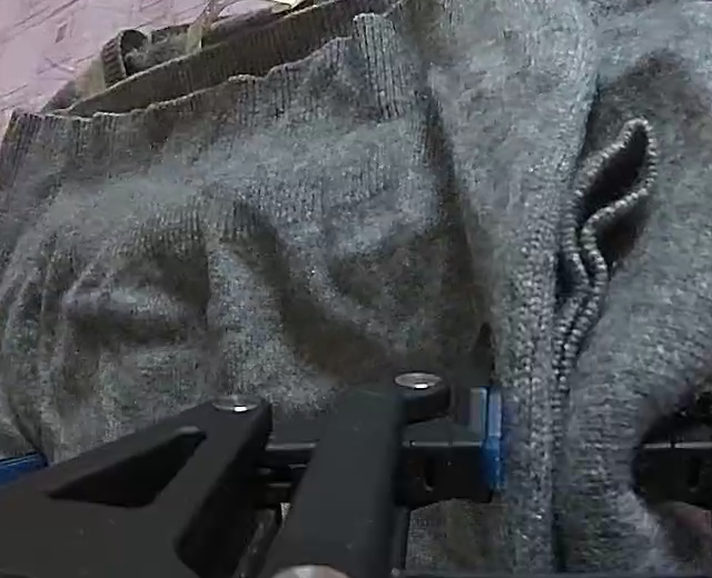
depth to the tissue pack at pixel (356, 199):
not in view
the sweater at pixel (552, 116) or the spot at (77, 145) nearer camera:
the sweater at pixel (552, 116)
